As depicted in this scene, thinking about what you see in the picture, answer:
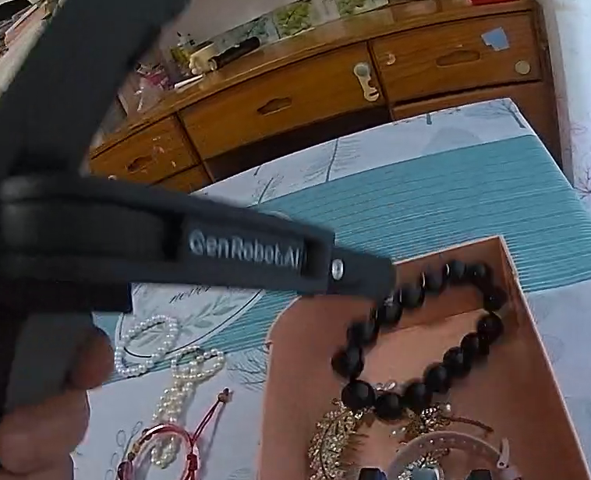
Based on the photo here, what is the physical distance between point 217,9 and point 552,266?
1.560 meters

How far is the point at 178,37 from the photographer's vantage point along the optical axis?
1570 millimetres

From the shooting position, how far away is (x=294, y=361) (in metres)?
0.255

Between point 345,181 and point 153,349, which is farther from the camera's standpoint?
point 345,181

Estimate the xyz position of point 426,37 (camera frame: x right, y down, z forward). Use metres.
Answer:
(0.239, -0.437, 0.915)

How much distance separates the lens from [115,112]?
1494 mm

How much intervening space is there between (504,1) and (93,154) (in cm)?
109.9

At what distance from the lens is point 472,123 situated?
50.0cm

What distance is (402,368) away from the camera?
0.826 ft

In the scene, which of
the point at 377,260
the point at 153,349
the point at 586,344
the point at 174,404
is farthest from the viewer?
the point at 153,349

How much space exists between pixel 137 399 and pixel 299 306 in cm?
17.6

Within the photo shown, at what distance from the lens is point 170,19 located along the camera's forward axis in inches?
4.31

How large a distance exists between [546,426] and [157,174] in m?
1.250

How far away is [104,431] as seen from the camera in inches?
13.37

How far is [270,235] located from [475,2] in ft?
3.155

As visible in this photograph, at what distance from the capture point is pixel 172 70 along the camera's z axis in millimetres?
1571

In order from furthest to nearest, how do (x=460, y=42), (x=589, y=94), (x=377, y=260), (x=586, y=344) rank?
(x=460, y=42), (x=589, y=94), (x=586, y=344), (x=377, y=260)

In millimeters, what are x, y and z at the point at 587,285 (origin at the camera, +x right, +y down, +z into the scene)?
(170, 20, 244)

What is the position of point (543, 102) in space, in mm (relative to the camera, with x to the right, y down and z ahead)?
(501, -327, 909)

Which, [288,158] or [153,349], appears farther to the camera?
[288,158]

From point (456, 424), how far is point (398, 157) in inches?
13.38

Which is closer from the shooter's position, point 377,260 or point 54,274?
point 54,274

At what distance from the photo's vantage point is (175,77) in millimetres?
1552
